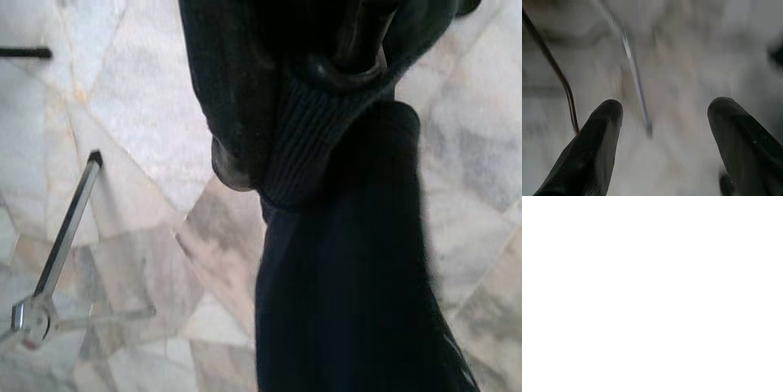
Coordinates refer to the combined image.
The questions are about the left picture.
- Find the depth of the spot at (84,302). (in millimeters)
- Estimated at 864 mm.
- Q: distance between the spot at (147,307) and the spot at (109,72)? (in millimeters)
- Somewhere around 573 mm.
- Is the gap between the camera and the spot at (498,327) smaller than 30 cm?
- no
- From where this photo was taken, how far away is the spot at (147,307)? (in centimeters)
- 84.0 cm from the camera.
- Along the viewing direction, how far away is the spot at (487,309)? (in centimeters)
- Around 71.9 cm.
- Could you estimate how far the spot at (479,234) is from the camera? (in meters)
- Its depth is about 0.665 m.
